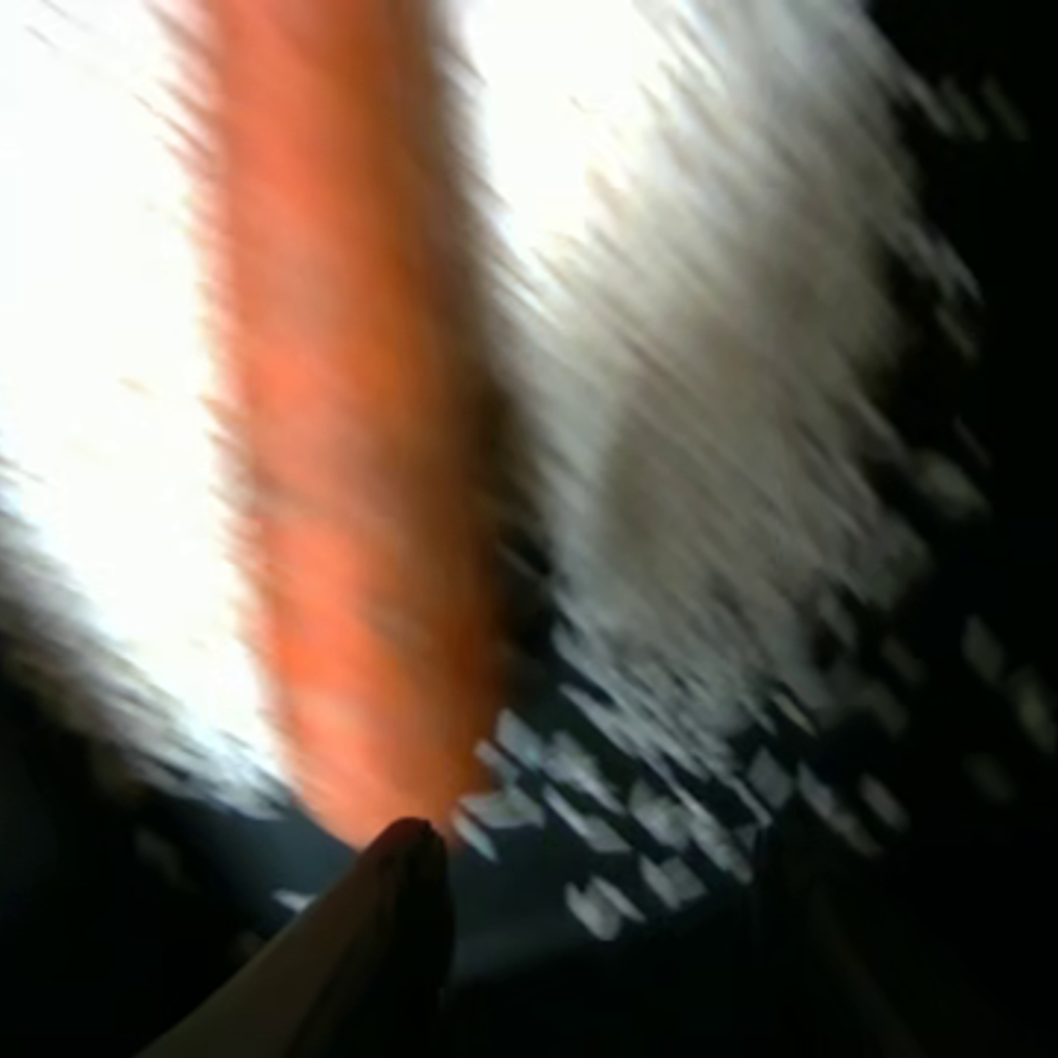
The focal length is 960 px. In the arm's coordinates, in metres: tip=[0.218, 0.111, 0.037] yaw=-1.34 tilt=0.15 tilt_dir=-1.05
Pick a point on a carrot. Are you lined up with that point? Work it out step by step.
Carrot: at (345, 357)
Going straight down, the gripper lands at: (541, 638)
Gap right in the image ≈ -0.023 m
Gap up in the image ≈ 0.043 m
Image right, in the arm's axes = (cos(yaw), sin(yaw)) = (cos(-1.34), sin(-1.34)) = (0.229, -0.973)
Image up, in the arm's axes = (-sin(yaw), cos(yaw)) = (0.973, 0.229)
Move = gap right × image right + gap up × image up = -0.023 × (0.229, -0.973) + 0.043 × (0.973, 0.229) = (0.037, 0.032) m
New position = tip + move = (0.218, 0.111) + (0.037, 0.032) = (0.255, 0.143) m
Length of the move = √(0.037² + 0.032²) = 0.049 m
Lined up (within 0.02 m)? 0.049 ≥ 0.02, so no
